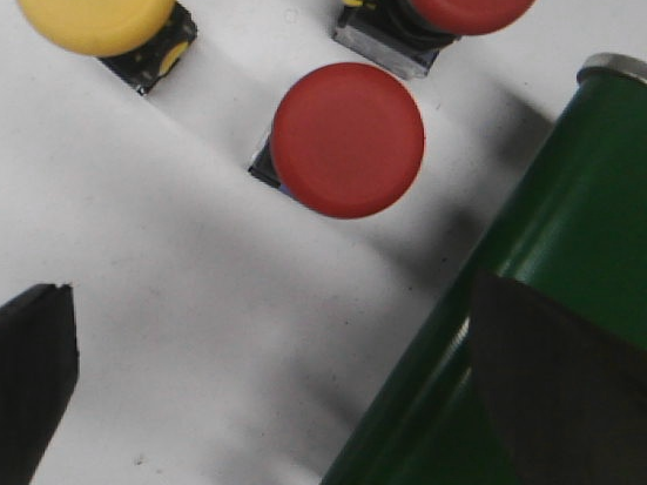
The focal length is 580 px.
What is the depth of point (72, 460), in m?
0.210
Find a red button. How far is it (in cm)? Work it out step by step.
Pixel: (348, 135)
Opposite edges: (270, 140), (423, 140)
Apparent size = 423 − 270 = 153 px
Real size ≈ 3.7 cm
Depth = focal length × real size ÷ apparent size = 580 × 3.7 ÷ 153 = 14.0 cm
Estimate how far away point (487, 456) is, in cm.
15.1
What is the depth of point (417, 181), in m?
0.217
